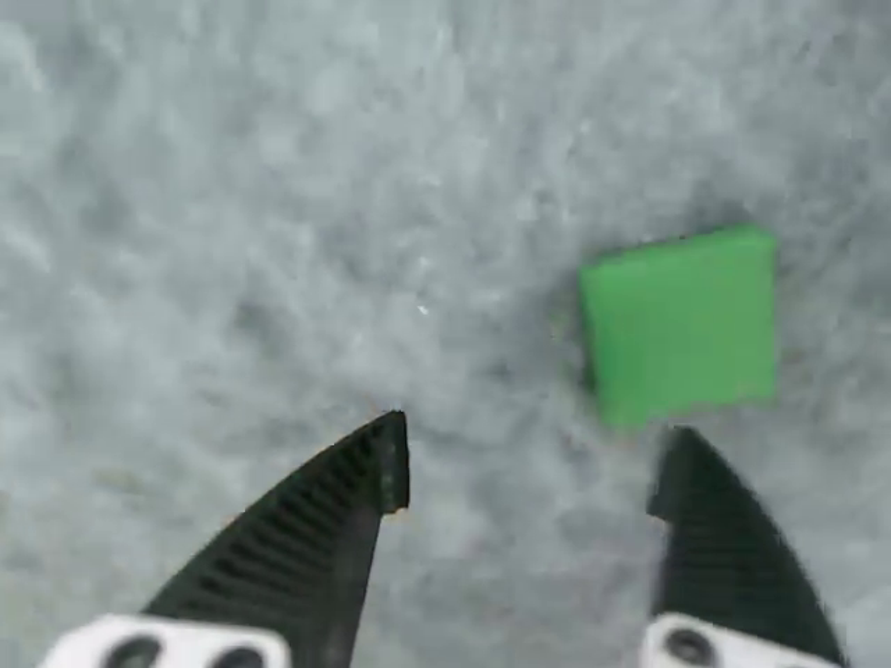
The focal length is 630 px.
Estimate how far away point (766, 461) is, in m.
0.156
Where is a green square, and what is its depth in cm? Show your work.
Position in the image: (678, 312)
Opposite edges: (588, 345), (773, 307)
Size in the image = sqrt((773 - 588)^2 + (345 - 307)^2) = 189 px
True size: about 3.8 cm
Distance = focal length * true size / size in the image = 630 * 3.8 / 189 = 12.7 cm
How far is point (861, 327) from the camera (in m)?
0.143
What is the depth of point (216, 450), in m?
0.151
